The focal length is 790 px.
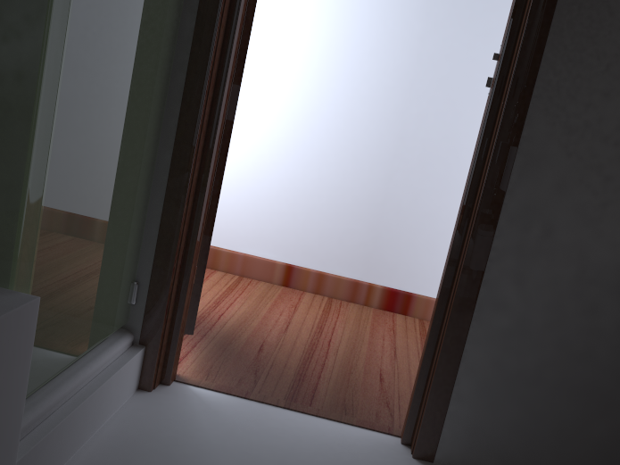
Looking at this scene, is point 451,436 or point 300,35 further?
point 300,35

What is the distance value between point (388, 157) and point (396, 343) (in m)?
0.89

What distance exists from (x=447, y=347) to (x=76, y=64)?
1179 mm

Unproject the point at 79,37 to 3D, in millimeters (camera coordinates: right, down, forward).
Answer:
(-421, -357, 1462)

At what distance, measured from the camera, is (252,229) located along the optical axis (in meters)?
3.73

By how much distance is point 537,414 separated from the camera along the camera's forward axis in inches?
82.3

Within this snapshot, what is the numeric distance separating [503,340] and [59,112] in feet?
4.11

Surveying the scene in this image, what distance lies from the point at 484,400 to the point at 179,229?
936 millimetres

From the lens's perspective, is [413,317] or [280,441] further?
[413,317]

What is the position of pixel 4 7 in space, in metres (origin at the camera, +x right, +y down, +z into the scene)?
(-0.51, -0.37, 1.33)

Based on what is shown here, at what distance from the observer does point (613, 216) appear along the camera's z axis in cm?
200

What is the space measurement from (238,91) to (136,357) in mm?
785

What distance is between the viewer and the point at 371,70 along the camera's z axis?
11.7ft

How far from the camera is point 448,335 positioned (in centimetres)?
208

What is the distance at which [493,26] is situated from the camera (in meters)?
3.48

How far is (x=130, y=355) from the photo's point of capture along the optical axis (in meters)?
2.10

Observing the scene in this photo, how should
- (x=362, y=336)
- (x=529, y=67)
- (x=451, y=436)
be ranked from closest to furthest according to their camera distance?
(x=529, y=67), (x=451, y=436), (x=362, y=336)

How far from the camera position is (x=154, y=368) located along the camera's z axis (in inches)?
86.3

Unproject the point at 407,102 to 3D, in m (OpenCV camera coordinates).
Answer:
(0.43, -0.58, 3.57)

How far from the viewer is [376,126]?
3597mm

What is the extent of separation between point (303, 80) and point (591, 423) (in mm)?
2085

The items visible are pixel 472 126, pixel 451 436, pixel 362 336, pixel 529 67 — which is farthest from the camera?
pixel 472 126

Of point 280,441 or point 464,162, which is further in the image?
point 464,162
